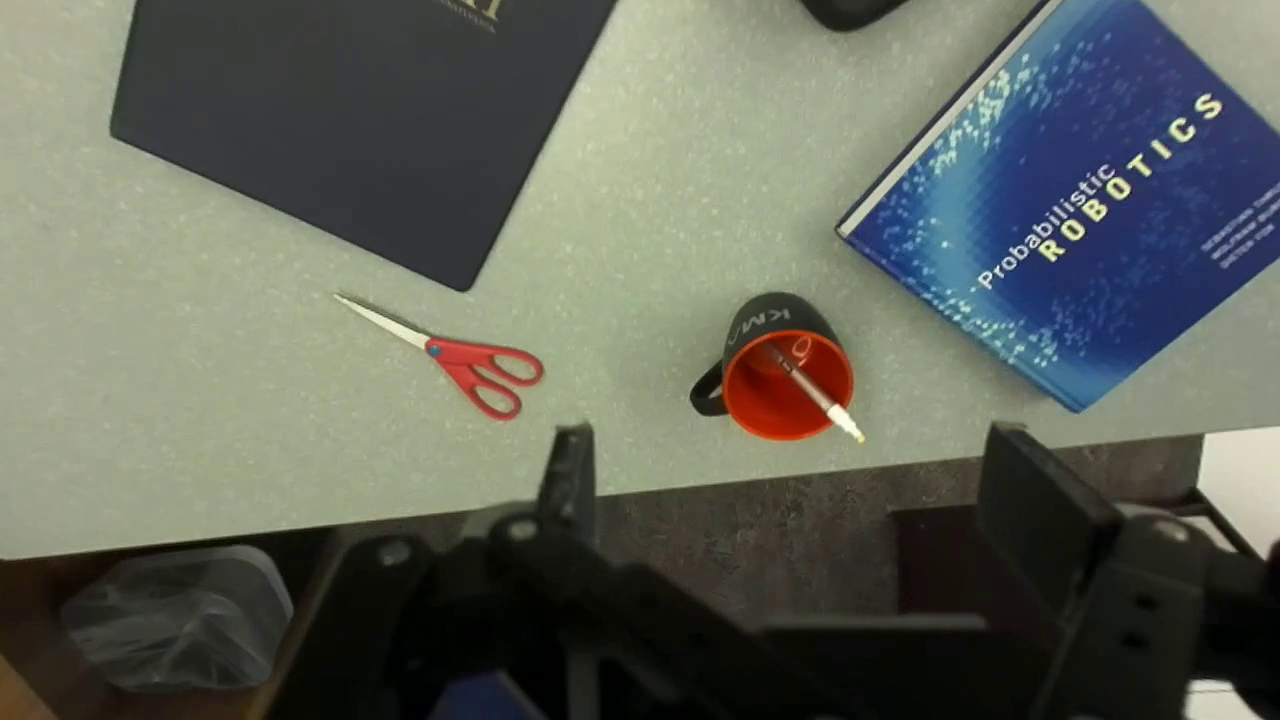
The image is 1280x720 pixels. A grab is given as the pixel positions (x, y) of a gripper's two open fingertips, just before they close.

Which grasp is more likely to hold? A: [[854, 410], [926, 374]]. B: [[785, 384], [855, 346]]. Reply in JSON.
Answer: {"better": "B", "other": "finger_hits_object"}

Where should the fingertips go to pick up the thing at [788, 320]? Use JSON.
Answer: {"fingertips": [[783, 391], [834, 313]]}

